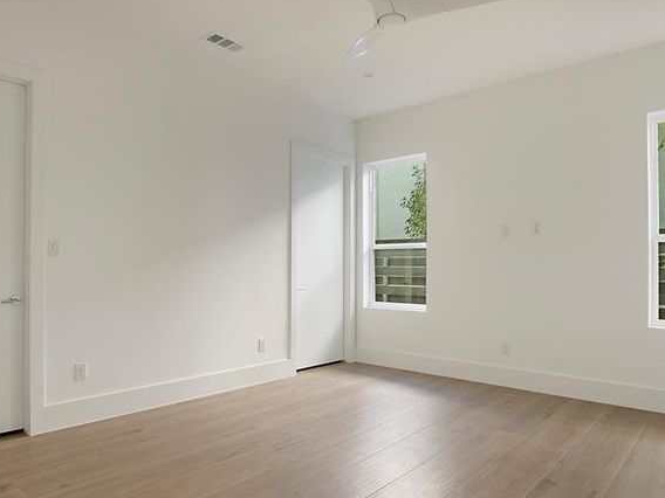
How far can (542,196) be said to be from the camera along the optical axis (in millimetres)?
4557

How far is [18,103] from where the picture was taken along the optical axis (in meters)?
3.34

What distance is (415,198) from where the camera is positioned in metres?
5.64

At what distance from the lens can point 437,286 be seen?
5230 millimetres

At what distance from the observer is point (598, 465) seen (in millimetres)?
2838

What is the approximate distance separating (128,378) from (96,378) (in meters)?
0.25

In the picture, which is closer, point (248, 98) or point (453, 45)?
point (453, 45)

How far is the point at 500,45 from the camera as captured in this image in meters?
3.99

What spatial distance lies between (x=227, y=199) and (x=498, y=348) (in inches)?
116

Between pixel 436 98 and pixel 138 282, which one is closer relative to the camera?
pixel 138 282

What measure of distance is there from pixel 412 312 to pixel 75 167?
11.6 feet

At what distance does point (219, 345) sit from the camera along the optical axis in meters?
4.42

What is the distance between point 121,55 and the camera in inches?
150

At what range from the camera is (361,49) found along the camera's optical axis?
3187 mm

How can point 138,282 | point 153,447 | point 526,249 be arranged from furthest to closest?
point 526,249, point 138,282, point 153,447

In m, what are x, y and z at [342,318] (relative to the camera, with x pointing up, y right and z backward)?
(-0.84, 0.12, -5.85)

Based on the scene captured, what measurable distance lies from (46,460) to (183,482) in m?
0.93

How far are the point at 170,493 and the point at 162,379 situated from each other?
165cm

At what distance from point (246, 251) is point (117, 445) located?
210cm

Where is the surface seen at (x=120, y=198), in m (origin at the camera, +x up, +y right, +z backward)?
(0.39, -1.64, -3.77)

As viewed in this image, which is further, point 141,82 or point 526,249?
point 526,249

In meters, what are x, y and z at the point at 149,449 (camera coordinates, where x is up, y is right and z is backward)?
(-1.26, -1.15, -3.01)

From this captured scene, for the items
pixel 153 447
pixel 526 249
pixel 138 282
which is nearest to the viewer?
pixel 153 447
